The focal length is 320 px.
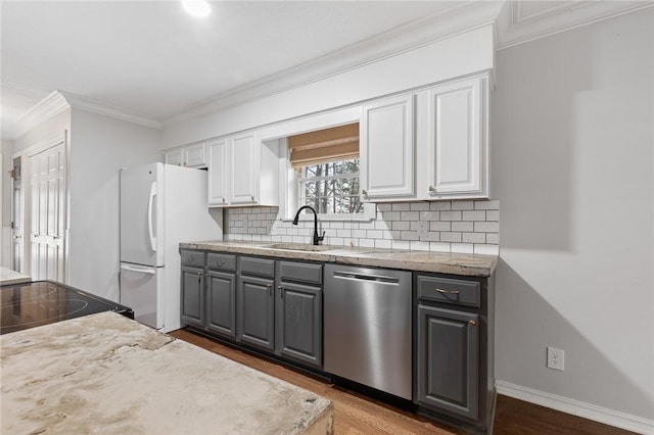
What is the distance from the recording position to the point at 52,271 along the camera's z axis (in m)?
3.83

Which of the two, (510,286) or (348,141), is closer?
(510,286)

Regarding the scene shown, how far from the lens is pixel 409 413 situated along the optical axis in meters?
2.03

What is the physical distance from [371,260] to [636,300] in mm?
1560

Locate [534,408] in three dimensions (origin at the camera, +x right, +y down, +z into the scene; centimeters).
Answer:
(135, 124, 210)

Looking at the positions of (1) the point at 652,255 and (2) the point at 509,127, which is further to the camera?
(2) the point at 509,127

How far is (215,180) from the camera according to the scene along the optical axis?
3.69 metres

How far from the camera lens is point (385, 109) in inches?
96.3

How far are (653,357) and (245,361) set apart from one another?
2.75 m

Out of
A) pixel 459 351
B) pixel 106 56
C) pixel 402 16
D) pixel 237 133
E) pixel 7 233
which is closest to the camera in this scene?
pixel 459 351

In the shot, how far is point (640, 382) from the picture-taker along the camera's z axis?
1.88 meters

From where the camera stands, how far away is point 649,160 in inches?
73.9

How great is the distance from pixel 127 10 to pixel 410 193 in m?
2.25

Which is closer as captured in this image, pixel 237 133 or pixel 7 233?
pixel 237 133

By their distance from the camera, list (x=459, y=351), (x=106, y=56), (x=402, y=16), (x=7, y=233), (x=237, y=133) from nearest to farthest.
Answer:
(x=459, y=351), (x=402, y=16), (x=106, y=56), (x=237, y=133), (x=7, y=233)

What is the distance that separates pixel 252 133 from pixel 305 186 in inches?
30.4

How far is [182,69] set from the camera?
2930mm

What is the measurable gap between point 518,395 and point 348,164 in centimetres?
226

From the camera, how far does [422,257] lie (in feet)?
6.92

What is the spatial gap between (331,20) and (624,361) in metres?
2.82

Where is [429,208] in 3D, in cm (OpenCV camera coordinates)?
(81, -7, 254)

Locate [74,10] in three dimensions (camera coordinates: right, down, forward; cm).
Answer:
(-165, -135, 210)

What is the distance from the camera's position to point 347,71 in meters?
2.67
